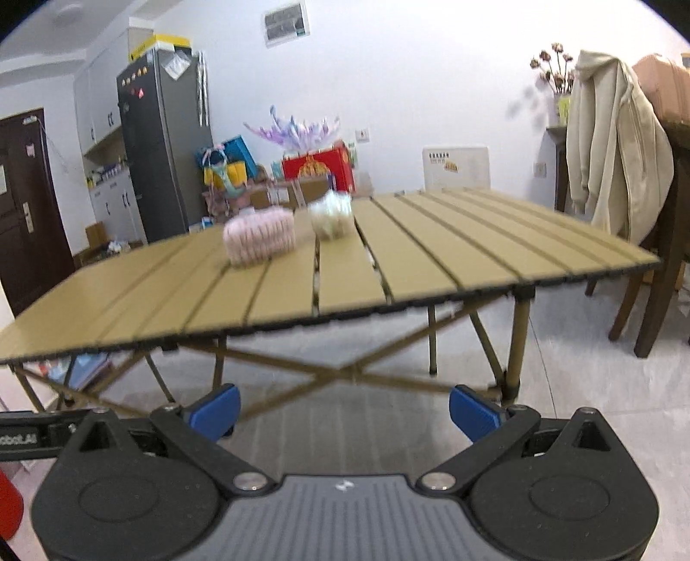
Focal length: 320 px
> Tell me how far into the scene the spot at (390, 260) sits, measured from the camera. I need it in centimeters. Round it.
Somewhere near 33 cm.
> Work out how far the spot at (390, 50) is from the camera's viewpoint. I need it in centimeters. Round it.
The camera is 159 cm from the spot at (390, 50).
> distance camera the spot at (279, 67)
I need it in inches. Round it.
Estimated at 72 in.
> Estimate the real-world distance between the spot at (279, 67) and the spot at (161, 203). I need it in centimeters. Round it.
They're about 135 cm apart.
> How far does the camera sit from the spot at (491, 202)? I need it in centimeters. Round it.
I'd say 55 cm.
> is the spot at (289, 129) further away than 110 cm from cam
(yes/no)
yes
